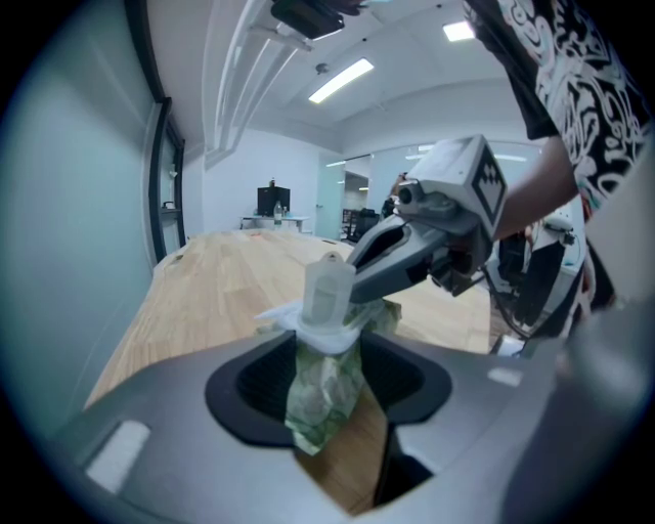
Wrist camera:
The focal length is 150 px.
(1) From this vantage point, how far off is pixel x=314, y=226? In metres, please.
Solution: about 3.883 m
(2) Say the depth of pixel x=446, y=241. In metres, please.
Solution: about 0.102 m
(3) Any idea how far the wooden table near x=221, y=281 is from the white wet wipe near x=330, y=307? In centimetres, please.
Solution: about 32.0 cm
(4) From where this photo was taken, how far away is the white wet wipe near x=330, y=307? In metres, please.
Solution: about 0.108 m
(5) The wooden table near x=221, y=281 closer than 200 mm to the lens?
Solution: no
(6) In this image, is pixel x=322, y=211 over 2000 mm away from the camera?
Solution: yes
